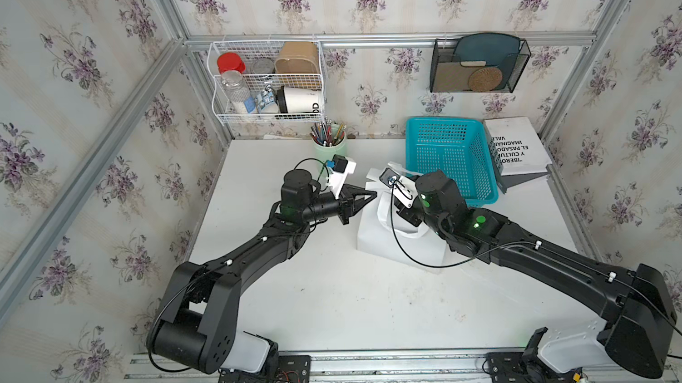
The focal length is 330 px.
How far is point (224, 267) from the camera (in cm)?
49.1
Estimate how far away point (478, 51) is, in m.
0.955
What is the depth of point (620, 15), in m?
0.902
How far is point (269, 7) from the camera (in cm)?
91.7
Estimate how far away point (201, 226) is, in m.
0.996
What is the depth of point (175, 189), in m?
0.959
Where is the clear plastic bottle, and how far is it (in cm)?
(236, 93), 93.5 cm
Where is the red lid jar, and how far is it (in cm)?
(227, 61), 93.5 cm
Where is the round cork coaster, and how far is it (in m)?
(481, 79), 0.993 m
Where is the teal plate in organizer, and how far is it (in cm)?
(489, 50), 94.3 cm
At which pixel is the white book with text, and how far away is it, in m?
(519, 148), 1.082 m
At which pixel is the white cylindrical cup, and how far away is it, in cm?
(289, 100), 95.9 cm
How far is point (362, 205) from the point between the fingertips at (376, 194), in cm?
4.5
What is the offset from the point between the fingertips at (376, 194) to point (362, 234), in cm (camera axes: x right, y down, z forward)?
-3.8, 11.0, 6.4
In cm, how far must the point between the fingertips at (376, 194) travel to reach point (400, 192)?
17.3
